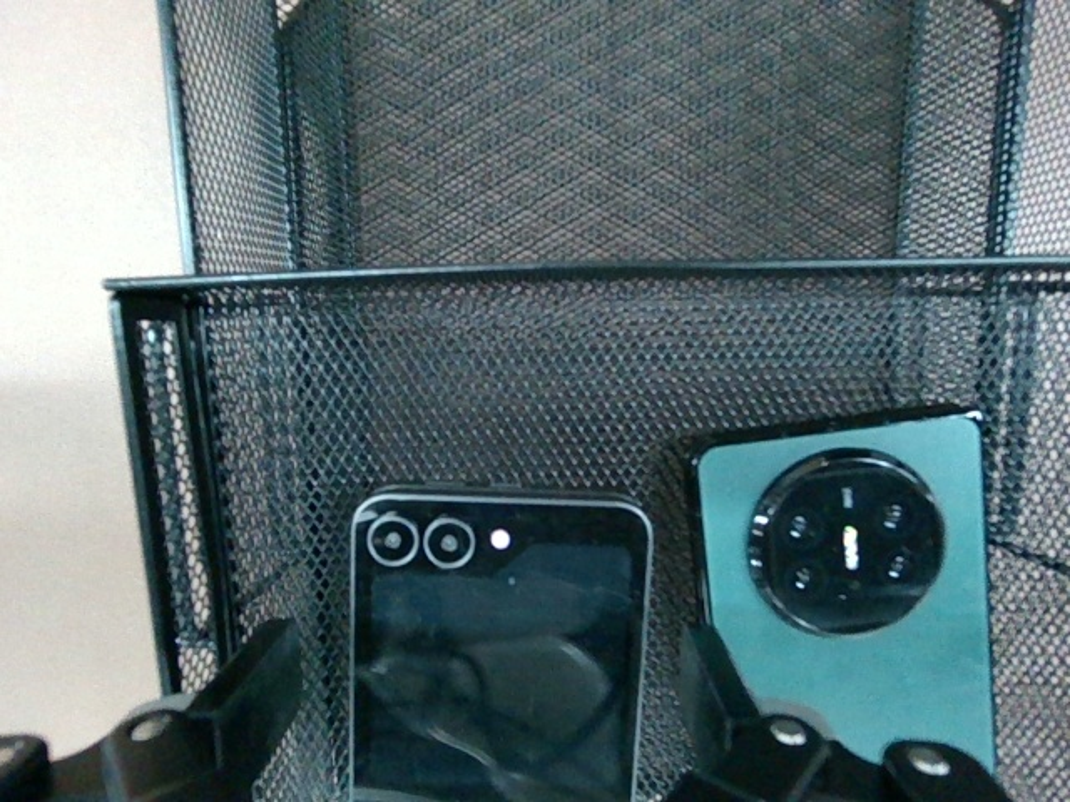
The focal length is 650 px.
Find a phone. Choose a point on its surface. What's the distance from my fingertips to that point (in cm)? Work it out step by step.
Where the fingertips would meet: at (496, 639), depth ≈ 16.4 cm
Phone: at (499, 600), depth ≈ 15.8 cm
Ahead = object depth − fingertip depth = 15.8 − 16.4 = -0.6 cm
Right of the fingertips ≈ 0.1 cm
Down from the fingertips ≈ -1.2 cm
Total distance = √(ahead² + right² + down²) = √((-0.6)² + 0.1² + (-1.2)²) = 1.3 cm
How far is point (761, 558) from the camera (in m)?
0.156
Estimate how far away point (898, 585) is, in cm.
15.6
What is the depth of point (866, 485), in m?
0.153
